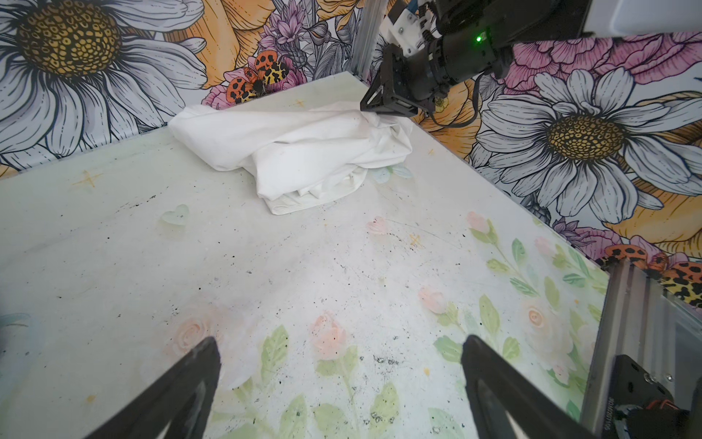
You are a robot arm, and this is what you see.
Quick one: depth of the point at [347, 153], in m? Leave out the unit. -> 0.404
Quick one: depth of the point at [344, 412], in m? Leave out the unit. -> 0.262
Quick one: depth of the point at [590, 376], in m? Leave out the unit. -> 0.340
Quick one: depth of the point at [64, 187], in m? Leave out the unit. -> 0.334
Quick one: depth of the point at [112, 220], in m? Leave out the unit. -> 0.323
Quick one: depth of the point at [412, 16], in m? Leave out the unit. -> 0.341
